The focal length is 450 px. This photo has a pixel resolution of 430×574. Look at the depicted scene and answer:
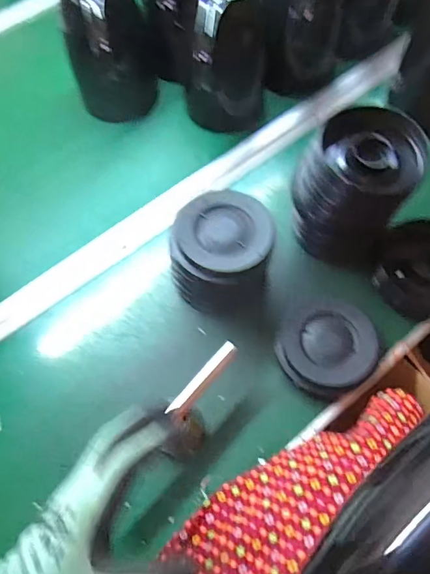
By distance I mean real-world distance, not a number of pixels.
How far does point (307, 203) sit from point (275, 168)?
0.477 ft

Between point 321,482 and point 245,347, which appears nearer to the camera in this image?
point 321,482

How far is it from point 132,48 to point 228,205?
0.342 meters

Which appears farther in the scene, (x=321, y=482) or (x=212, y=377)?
(x=212, y=377)

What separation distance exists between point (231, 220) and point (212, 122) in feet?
0.912

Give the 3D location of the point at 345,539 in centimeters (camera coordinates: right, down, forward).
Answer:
(7.5, 14.5, 25.9)

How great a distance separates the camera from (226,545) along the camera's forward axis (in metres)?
0.391

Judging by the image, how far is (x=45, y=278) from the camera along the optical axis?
0.605 meters

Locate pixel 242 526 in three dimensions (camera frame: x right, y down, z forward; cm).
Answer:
(2.4, 20.9, 39.6)

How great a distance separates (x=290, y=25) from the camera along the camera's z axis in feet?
2.165

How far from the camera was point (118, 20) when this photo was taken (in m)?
0.658

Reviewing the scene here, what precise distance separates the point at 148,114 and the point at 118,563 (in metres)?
0.644

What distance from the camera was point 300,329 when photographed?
21.27 inches

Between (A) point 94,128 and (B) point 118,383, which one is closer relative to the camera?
(B) point 118,383

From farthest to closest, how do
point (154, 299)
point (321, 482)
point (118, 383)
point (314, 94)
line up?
point (314, 94)
point (154, 299)
point (118, 383)
point (321, 482)

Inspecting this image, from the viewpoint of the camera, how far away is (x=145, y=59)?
0.707 m

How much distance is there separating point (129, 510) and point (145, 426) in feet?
0.674

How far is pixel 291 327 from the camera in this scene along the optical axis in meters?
0.543

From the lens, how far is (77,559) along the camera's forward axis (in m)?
0.286

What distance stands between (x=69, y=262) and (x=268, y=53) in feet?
1.380

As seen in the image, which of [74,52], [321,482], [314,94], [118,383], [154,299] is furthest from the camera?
[314,94]

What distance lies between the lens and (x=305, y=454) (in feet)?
1.410

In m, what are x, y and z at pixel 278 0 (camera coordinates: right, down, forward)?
(0.088, -0.398, 0.627)
